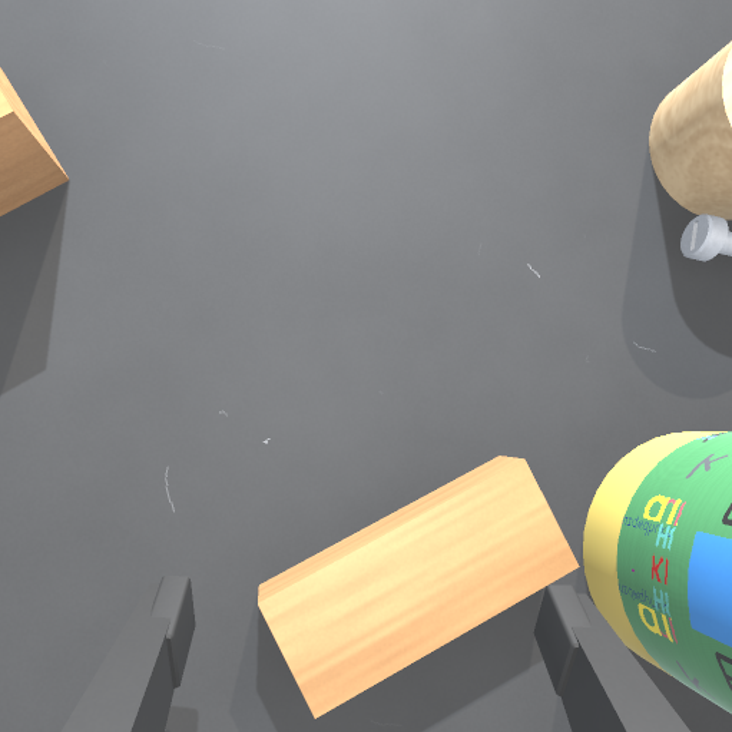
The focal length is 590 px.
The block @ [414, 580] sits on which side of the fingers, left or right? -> right
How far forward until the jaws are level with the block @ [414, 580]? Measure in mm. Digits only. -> 8
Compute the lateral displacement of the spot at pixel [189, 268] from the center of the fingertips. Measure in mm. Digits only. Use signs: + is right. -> -43
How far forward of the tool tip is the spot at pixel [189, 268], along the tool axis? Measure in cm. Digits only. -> 5.4
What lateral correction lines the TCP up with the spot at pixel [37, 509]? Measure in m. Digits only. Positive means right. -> -0.077
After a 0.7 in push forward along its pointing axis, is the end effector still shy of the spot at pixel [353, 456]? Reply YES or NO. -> YES.
